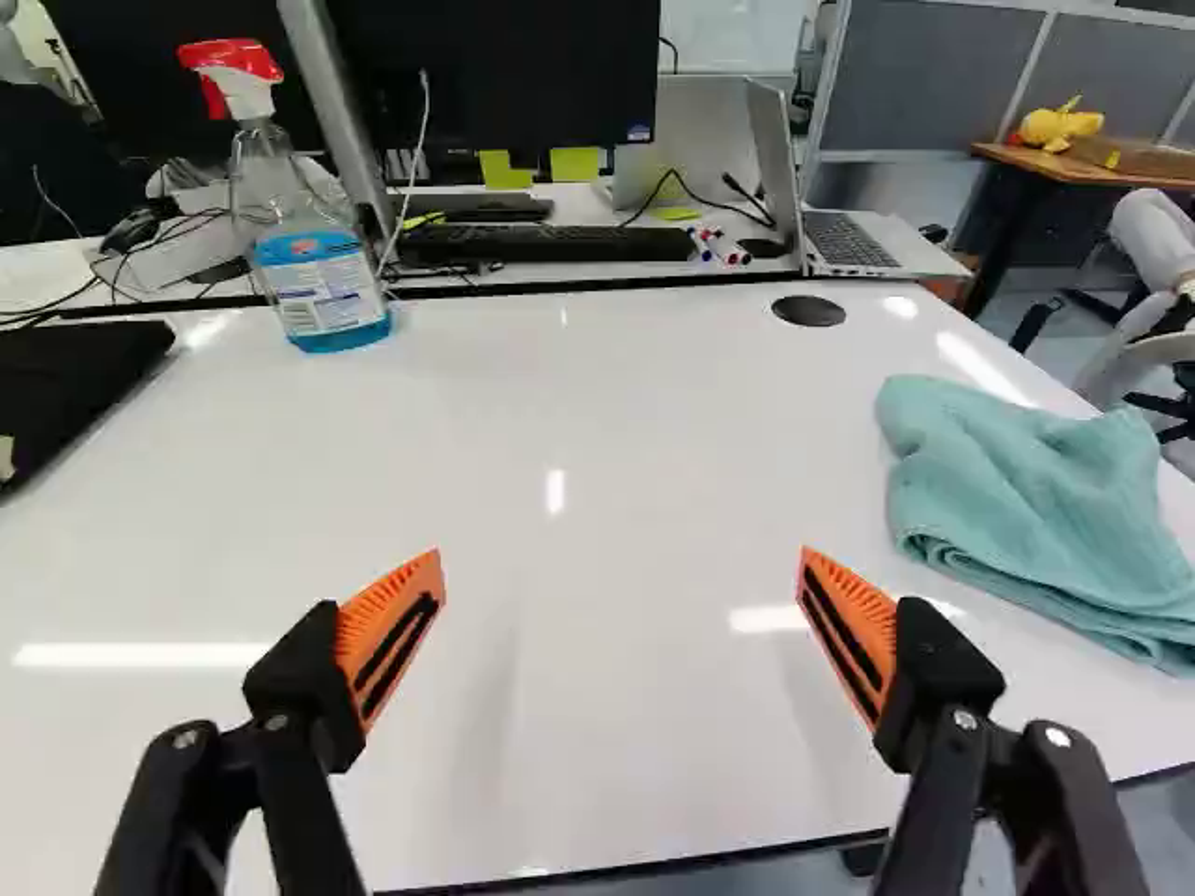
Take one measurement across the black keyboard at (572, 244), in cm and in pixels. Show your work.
Physical span ≈ 43.1 cm
Endpoints: (400, 244), (691, 244)
Span in the image = 691 − 400 = 291 px
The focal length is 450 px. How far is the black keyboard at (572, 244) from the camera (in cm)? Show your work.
Depth = focal length × physical span ÷ span in the image = 450 × 43.1 ÷ 291 = 66.6 cm
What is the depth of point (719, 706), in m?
0.22
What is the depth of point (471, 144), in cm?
60.9
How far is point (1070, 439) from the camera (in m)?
0.31
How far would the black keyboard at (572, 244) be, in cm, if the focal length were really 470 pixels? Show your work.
Depth = focal length × physical span ÷ span in the image = 470 × 43.1 ÷ 291 = 69.6 cm
